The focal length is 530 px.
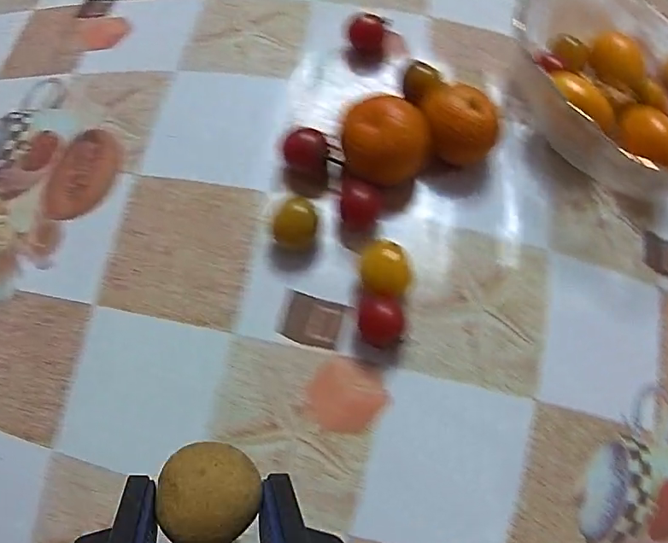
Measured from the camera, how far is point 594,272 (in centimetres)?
21.9

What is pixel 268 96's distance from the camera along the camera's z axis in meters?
0.250

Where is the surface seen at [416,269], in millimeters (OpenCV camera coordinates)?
(34, -2, 218)

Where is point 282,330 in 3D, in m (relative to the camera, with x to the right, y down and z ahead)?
(-0.021, 0.024, 0.207)

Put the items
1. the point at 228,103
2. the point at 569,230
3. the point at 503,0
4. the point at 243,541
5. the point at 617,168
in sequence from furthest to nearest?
1. the point at 503,0
2. the point at 228,103
3. the point at 569,230
4. the point at 617,168
5. the point at 243,541

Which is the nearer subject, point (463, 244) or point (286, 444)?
point (286, 444)

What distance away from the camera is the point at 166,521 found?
0.316ft

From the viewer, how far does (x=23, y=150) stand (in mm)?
243

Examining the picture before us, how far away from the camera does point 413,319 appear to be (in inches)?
8.26

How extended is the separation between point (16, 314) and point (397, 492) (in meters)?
0.184

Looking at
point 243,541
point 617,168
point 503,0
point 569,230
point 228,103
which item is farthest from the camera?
point 503,0

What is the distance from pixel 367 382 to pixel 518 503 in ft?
0.257

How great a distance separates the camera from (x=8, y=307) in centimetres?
21.0

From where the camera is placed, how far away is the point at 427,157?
0.238m

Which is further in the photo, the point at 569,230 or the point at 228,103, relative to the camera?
the point at 228,103

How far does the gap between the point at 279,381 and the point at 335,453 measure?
0.035m

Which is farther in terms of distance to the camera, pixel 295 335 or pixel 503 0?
pixel 503 0

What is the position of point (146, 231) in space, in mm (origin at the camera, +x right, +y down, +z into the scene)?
(-82, -19, 224)

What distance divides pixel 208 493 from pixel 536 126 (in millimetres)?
230

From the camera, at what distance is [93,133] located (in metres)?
0.245

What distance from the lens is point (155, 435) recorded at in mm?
191

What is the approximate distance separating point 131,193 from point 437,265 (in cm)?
14.0

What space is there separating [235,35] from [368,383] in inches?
7.72
